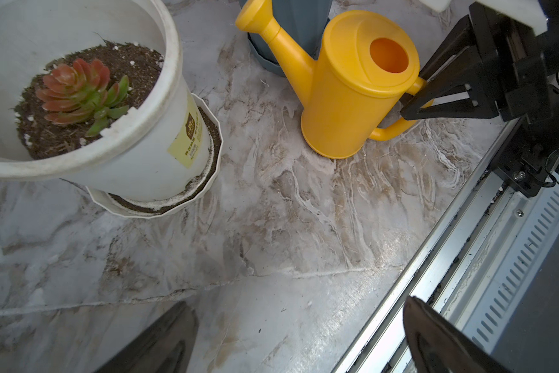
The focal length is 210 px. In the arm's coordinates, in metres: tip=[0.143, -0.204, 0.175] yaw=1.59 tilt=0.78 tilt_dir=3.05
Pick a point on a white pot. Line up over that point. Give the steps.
White pot: at (52, 23)
Going straight down, the gripper lands at: (284, 280)
Error right in the picture: about -0.204 m
Error up in the picture: about 0.201 m
Picture right, in the arm's axes = (cos(yaw), sin(yaw)) = (cos(1.59), sin(1.59)) = (-0.019, 1.000)
Picture up, in the arm's axes = (-sin(yaw), cos(yaw)) = (-1.000, -0.019)
Move = error right * picture right + error up * picture up = -0.204 * (-0.019, 1.000) + 0.201 * (-1.000, -0.019) = (-0.197, -0.208) m
Target = tip + move = (0.143, -0.204) + (-0.197, -0.208) = (-0.054, -0.412) m
Length of the move = sqrt((-0.197)^2 + (-0.208)^2) = 0.286 m
Lined up before moving (within 0.02 m)? 0.286 >= 0.02, so no
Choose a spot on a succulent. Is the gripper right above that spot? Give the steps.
Succulent: at (76, 95)
Going straight down, the gripper lands at: (284, 280)
Error right in the picture: about -0.175 m
Error up in the picture: about 0.141 m
Picture right, in the arm's axes = (cos(yaw), sin(yaw)) = (cos(1.59), sin(1.59)) = (-0.019, 1.000)
Picture up, in the arm's axes = (-sin(yaw), cos(yaw)) = (-1.000, -0.019)
Move = error right * picture right + error up * picture up = -0.175 * (-0.019, 1.000) + 0.141 * (-1.000, -0.019) = (-0.138, -0.178) m
Target = tip + move = (0.143, -0.204) + (-0.138, -0.178) = (0.005, -0.382) m
Length of the move = sqrt((-0.138)^2 + (-0.178)^2) = 0.225 m
Lined up (within 0.02 m)? 0.225 >= 0.02, so no
